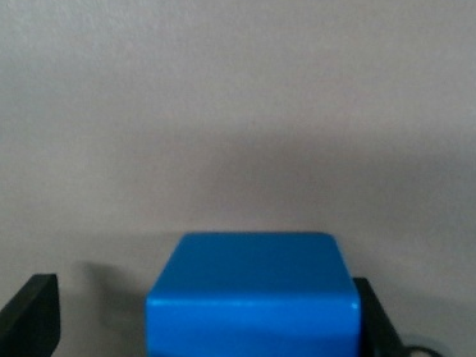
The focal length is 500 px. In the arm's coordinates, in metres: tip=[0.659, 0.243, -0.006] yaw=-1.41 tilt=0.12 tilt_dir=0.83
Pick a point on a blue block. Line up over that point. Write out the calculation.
Blue block: at (255, 321)
Spot straight below the gripper: (206, 290)
Error right in the picture: about 0.018 m
Error up in the picture: about 0.012 m (measured in the arm's xy plane; from this camera angle, the point appears below the landing spot)
Picture right, in the arm's axes = (cos(yaw), sin(yaw)) = (cos(-1.41), sin(-1.41)) = (0.160, -0.987)
Picture up, in the arm's axes = (-sin(yaw), cos(yaw)) = (0.987, 0.160)
Move = error right * picture right + error up * picture up = 0.018 * (0.160, -0.987) + 0.012 * (0.987, 0.160) = (0.015, -0.016) m
Goal = tip + move = (0.659, 0.243) + (0.015, -0.016) = (0.674, 0.227) m
Length of the move = sqrt(0.015^2 + (-0.016)^2) = 0.022 m
Lined up before moving (within 0.02 m)? 0.022 >= 0.02, so no
